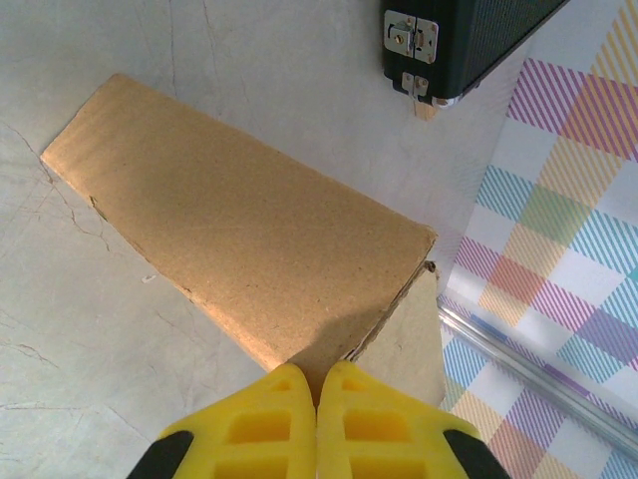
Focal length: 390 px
Does point column 175, row 381 sit beyond the 70 centimetres mark from the camera? Reply YES or NO.

NO

Point column 239, row 128: more than 50 centimetres from the lens or not? Reply YES or NO.

NO

Quick one: point column 79, row 329 nearer the lens than point column 233, row 17? Reply YES or NO.

NO

Tell me how far it is between point column 146, row 242 and point column 233, row 17. Answer in a sentence.

The actual distance between point column 146, row 242 and point column 233, row 17 is close to 13.5 centimetres.

how far away is point column 53, row 342 from the camera in this shot
Answer in a sentence.

In this image, the depth of point column 53, row 342 is roughly 21.8 centimetres.

For this image, determine the depth of point column 146, row 242. Answer in a sentence.

The scene depth at point column 146, row 242 is 12.2 centimetres.

How far is it from point column 517, row 223 over to point column 175, row 381? Answer in a sentence.

The distance of point column 517, row 223 from point column 175, row 381 is about 60.4 centimetres.

